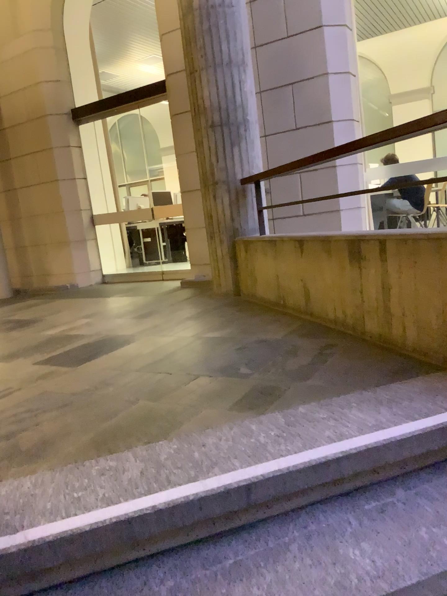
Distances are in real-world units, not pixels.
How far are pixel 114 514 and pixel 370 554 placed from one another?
614mm

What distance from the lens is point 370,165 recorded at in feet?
16.2

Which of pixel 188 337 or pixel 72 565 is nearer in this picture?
pixel 72 565

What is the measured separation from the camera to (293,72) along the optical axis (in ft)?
14.5

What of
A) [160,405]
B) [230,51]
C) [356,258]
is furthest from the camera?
[230,51]

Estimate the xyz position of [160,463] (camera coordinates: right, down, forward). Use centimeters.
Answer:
(-18, 49, 141)

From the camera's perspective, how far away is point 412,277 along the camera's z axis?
203 cm

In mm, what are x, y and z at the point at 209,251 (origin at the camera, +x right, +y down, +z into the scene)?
(-111, -346, 4285)

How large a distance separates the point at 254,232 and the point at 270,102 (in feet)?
4.69

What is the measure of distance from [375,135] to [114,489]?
1.74 metres

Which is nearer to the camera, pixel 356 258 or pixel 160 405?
pixel 160 405

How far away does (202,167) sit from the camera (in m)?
4.08

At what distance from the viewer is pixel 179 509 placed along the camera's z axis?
1.24 m

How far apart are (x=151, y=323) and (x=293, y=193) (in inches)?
74.9

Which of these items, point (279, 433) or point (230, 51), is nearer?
point (279, 433)

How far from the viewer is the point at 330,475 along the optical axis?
137cm

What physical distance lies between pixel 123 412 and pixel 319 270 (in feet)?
4.70

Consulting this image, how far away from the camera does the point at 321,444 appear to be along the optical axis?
1398 mm

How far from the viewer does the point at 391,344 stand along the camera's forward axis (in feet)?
7.31

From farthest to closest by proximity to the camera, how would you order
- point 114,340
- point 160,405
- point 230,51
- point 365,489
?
point 230,51
point 114,340
point 160,405
point 365,489

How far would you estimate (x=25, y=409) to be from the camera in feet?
6.54

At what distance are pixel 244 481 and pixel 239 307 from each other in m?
2.33

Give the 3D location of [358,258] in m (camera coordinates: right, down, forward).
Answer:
(0.65, -0.16, 2.38)
